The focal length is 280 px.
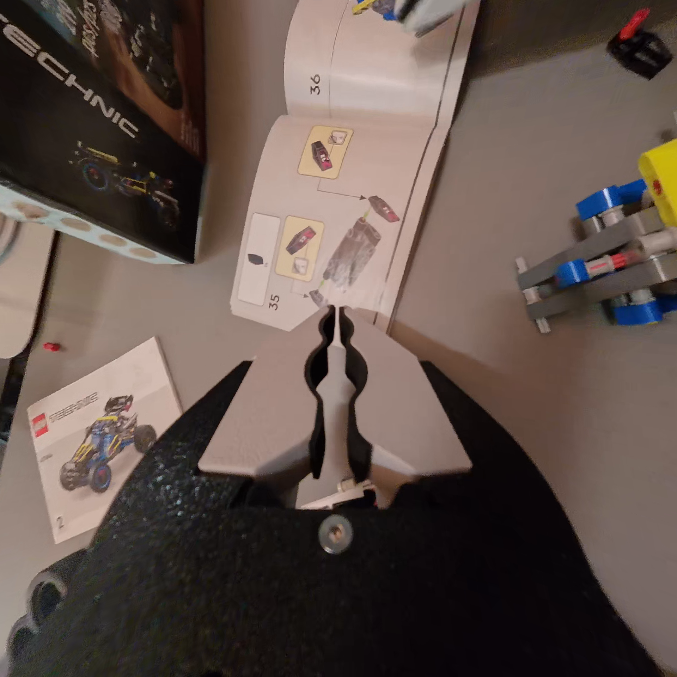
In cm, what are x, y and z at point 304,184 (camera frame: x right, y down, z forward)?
(-2.0, -9.2, 16.9)

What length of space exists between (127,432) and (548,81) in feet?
1.09

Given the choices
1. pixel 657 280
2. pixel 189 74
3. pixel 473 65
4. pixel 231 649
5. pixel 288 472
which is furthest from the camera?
pixel 189 74

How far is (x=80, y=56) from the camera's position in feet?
0.41

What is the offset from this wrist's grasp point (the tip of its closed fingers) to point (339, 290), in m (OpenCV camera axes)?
(0.000, -0.014, 0.013)

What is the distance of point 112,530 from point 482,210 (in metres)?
0.19

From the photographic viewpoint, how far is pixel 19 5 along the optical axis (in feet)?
0.35

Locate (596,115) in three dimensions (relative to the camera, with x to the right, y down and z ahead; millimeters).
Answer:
(130, -112, 143)

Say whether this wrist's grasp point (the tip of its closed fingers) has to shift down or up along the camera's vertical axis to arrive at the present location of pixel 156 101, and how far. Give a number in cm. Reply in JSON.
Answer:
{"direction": "up", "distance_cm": 12.2}

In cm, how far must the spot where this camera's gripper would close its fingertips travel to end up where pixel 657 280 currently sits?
11.9

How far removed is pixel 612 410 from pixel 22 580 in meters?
0.41

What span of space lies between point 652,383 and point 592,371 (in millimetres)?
23

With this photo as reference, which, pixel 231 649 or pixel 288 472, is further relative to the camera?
pixel 288 472

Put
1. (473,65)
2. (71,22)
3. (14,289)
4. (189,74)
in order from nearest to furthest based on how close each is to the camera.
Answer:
(71,22), (473,65), (189,74), (14,289)

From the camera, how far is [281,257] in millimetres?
176

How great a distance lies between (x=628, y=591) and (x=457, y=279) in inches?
6.29

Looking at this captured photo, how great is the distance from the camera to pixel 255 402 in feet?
0.27

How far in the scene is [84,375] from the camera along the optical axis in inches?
8.61

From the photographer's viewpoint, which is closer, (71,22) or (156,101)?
(71,22)

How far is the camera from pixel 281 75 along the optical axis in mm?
193

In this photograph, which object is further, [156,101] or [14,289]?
[14,289]

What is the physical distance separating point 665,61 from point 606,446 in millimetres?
184

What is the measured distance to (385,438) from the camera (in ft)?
0.23

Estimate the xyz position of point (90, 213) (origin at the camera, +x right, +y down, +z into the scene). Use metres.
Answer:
(-0.116, -0.058, 0.133)

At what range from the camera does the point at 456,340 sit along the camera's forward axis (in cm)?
15.3

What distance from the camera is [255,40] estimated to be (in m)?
0.20

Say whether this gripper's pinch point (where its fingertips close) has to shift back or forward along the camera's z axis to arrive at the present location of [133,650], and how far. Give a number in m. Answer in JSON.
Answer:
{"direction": "back", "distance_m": 0.114}
